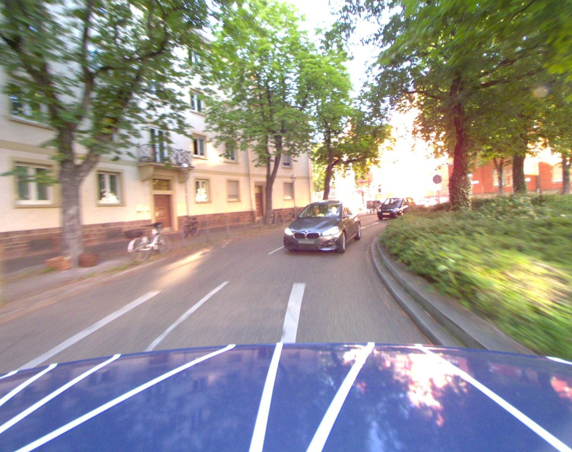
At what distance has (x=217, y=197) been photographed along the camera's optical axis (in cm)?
1917

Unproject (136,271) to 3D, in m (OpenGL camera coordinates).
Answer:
(-4.14, -1.24, -7.44)

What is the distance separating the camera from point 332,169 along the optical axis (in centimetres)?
2397

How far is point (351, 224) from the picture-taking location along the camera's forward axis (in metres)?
9.28

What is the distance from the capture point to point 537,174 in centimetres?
3473

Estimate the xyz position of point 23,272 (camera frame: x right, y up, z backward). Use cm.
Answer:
(-755, -132, -769)

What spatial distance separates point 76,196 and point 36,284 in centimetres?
258

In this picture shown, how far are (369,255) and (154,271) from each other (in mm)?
6288

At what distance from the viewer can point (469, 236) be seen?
5298mm

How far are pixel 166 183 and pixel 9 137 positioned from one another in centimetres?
763

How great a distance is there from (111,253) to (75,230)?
299cm

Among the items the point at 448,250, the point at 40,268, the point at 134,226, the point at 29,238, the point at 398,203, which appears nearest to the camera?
the point at 448,250

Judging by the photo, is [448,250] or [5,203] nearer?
[448,250]

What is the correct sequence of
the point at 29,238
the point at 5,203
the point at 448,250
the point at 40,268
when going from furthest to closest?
the point at 29,238, the point at 5,203, the point at 40,268, the point at 448,250

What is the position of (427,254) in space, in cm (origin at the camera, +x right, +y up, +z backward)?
(241, -47, -475)

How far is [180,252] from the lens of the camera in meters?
10.0

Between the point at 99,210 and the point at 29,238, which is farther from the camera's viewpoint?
the point at 99,210

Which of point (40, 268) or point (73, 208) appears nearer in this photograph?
point (73, 208)

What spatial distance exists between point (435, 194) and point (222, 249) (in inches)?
1273

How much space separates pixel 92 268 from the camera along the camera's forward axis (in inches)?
294

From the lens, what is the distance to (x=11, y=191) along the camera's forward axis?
351 inches

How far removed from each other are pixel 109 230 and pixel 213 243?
16.1 ft

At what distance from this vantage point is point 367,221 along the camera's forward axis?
1934 cm
